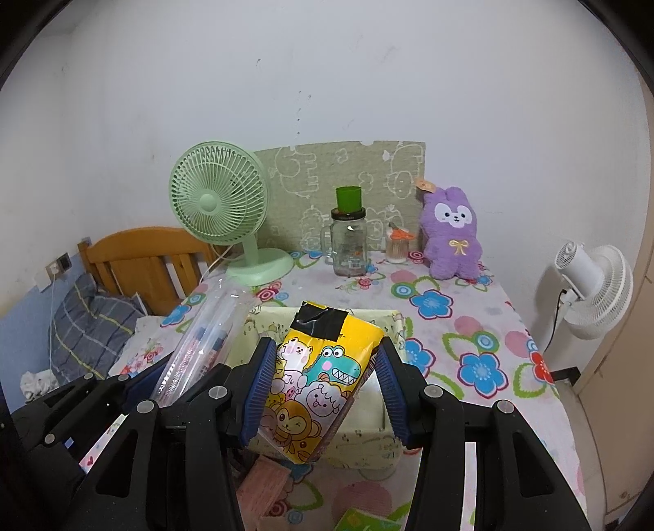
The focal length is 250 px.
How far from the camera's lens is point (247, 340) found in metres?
0.301

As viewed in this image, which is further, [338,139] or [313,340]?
[338,139]

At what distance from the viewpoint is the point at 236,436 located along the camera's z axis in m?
0.061

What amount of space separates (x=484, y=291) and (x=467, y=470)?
36.7 cm

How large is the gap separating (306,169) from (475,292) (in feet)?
1.566

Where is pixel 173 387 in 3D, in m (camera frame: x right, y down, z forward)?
(-0.077, 0.055, 0.103)

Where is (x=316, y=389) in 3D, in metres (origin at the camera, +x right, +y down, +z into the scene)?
(-0.004, 0.048, 0.103)

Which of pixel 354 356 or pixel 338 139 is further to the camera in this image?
pixel 338 139

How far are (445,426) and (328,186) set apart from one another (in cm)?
60.1

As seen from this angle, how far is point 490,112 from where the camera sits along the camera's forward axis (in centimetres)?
41.1

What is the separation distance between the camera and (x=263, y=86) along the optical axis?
0.473 m

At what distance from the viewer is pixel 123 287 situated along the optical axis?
34.92 inches

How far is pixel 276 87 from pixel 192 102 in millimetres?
257

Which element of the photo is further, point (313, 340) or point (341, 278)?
point (341, 278)

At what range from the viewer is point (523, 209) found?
51.2cm

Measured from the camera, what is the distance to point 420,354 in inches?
13.17

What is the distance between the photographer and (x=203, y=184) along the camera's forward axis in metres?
0.393
